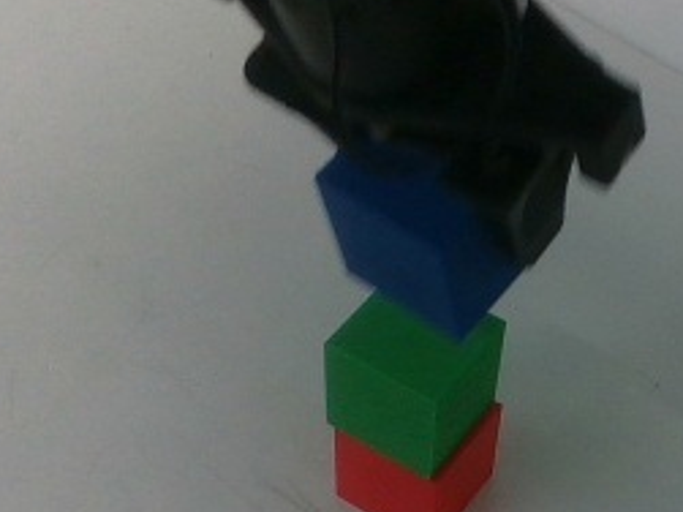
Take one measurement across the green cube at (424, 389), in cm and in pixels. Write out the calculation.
Physical size ≈ 6.6 cm
Edge pixels: (328, 371), (492, 402)
Size in the image = √((492 − 328)² + (402 − 371)²) = 167 px
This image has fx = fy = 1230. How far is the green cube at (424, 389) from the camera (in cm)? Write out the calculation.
Depth = focal length × physical size ÷ size in the image = 1230 × 6.6 ÷ 167 = 48.6 cm
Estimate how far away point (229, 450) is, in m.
0.536
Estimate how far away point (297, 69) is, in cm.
33.0
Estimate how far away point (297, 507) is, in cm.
52.2
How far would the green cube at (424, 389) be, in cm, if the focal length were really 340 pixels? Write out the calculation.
Depth = focal length × physical size ÷ size in the image = 340 × 6.6 ÷ 167 = 13.4 cm
